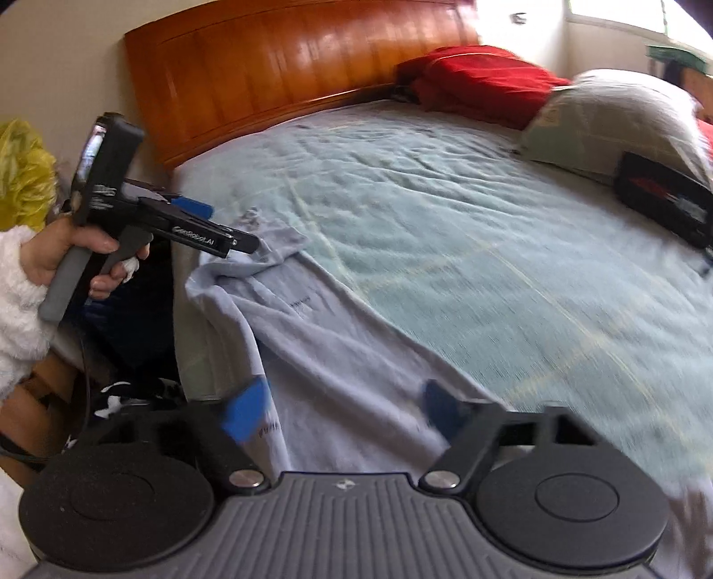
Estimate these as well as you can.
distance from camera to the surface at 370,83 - 108.3 centimetres
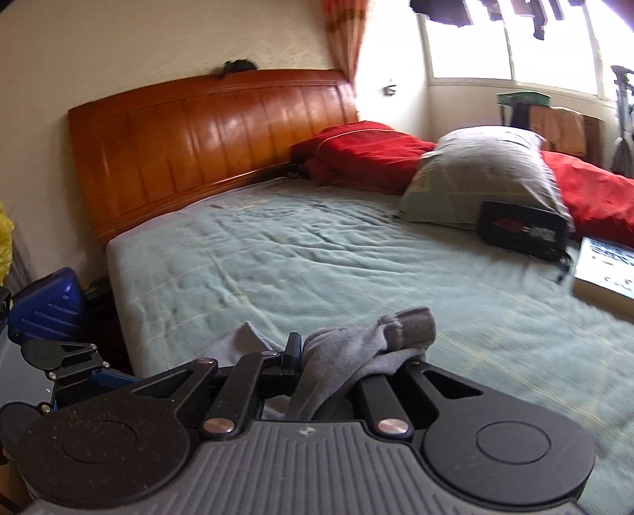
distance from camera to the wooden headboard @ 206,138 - 111.1 centimetres
